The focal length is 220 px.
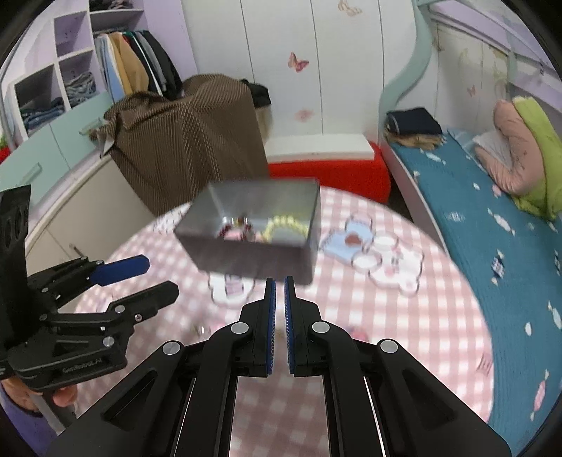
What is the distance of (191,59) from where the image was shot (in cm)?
95.4

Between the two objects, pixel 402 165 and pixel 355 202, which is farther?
pixel 402 165

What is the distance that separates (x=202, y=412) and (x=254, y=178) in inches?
40.69

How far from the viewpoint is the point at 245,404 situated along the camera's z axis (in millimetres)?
145

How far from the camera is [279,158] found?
117.1 centimetres

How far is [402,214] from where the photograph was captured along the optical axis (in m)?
1.215

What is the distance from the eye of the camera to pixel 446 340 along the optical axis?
0.473 ft

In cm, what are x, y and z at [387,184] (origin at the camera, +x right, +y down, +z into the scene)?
(64.4, -29.2, 113.0)

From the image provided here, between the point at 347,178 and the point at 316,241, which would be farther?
the point at 347,178

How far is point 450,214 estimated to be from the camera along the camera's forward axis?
24.08 inches

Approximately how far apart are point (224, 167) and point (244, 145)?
234mm

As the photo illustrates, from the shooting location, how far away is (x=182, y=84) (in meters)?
1.033

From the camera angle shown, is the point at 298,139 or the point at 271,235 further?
the point at 298,139

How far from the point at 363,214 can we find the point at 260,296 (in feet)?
0.573

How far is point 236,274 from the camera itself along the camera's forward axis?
239mm

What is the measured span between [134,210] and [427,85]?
1845mm

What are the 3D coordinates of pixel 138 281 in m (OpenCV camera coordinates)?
(-0.198, 0.067, 0.261)
